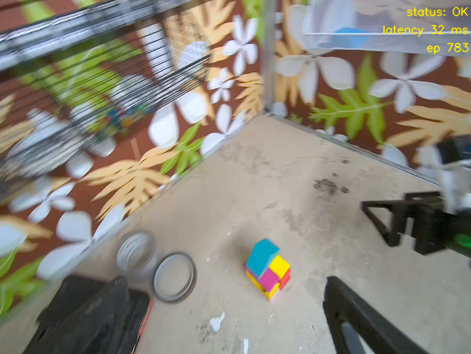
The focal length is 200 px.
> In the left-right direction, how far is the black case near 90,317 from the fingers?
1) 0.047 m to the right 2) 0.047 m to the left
2
